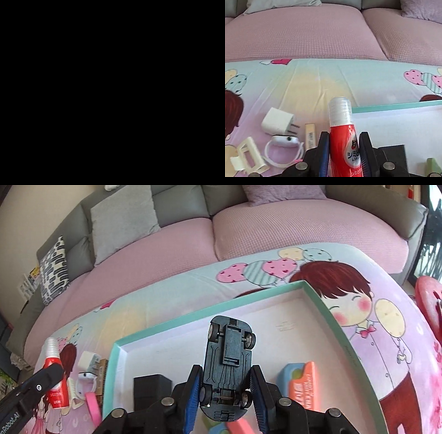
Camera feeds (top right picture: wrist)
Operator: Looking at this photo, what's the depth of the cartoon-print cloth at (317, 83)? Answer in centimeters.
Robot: 31.9 centimeters
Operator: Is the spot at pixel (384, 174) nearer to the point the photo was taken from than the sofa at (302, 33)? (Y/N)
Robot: Y
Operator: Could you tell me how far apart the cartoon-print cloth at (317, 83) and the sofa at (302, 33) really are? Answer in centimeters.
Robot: 25.1 centimeters
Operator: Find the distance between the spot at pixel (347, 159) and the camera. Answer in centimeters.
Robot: 10.0 centimeters
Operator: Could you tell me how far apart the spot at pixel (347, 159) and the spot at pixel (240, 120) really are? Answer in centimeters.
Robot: 23.6 centimeters
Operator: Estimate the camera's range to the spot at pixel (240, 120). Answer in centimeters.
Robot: 24.9 centimeters
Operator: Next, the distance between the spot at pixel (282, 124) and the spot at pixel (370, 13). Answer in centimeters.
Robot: 77.6 centimeters
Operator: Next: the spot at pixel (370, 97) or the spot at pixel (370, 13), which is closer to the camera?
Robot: the spot at pixel (370, 97)
